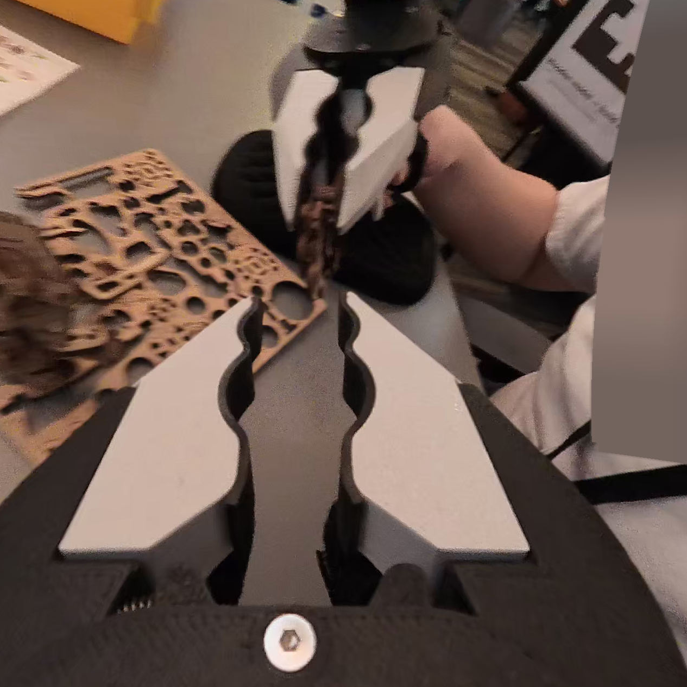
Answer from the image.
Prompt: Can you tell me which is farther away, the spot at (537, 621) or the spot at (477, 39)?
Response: The spot at (477, 39).

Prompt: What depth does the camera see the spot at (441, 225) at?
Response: 39.8 centimeters.

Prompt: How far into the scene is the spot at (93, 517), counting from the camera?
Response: 6.5 centimeters.

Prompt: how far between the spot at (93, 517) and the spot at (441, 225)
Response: 37.9 centimeters.

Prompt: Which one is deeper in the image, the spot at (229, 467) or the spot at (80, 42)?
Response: The spot at (80, 42).

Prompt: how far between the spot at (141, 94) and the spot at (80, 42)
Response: 6.8 centimeters.

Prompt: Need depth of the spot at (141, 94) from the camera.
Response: 32.9 centimeters.

